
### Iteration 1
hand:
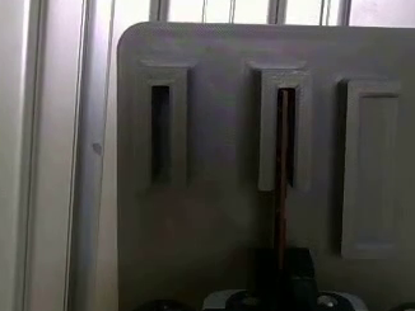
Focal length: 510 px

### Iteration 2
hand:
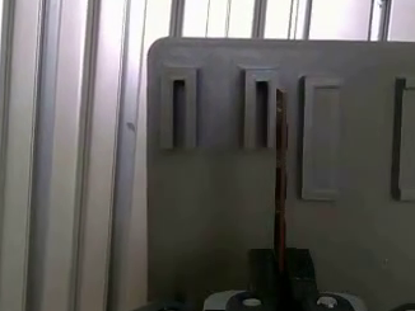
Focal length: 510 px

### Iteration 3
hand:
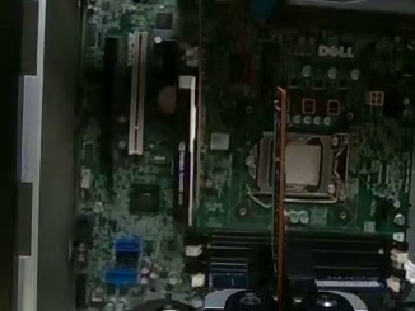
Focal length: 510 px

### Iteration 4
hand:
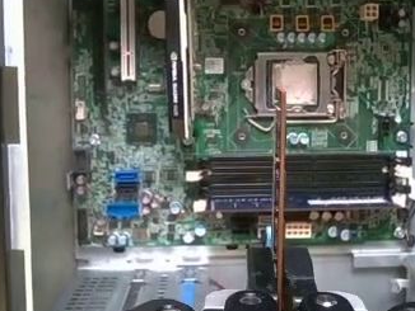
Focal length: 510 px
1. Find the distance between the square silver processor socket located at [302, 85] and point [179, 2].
11.7 cm
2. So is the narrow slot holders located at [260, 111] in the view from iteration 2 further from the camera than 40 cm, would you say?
No
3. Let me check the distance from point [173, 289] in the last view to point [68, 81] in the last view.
16.2 cm
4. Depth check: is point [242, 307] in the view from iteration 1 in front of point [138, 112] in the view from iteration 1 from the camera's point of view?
Yes
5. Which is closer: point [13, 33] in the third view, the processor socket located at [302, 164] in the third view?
Point [13, 33] in the third view
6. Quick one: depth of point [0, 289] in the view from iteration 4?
21.9 cm
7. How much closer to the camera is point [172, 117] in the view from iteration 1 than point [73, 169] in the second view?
10.2 cm
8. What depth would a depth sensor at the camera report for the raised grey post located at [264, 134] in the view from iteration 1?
15.0 cm
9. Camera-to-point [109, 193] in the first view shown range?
17.5 cm
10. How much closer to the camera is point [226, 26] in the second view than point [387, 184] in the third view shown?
13.5 cm
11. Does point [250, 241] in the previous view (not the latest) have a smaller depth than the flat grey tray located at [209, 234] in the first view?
No
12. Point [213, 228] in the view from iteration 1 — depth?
16.9 cm
